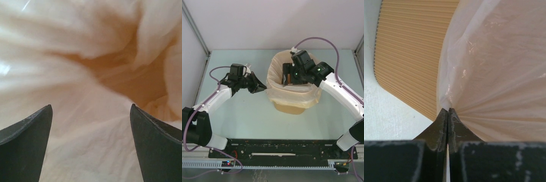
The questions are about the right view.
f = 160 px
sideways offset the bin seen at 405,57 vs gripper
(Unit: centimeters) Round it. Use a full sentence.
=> Lining my fingers up with the bin seen at 405,57 takes a sideways move of 5 cm to the left.
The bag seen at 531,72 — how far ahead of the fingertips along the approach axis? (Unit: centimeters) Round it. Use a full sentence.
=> To be level with the bag seen at 531,72, the gripper must still advance 4 cm.
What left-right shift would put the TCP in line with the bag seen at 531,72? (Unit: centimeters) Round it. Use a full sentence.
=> Compared with the fingertips, the bag seen at 531,72 sits off to the side by 9 cm to the right.
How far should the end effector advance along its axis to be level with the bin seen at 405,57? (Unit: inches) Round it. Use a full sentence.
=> Ignoring sideways offset, the bin seen at 405,57 is ahead of the fingertips along the tool axis by 3 in.
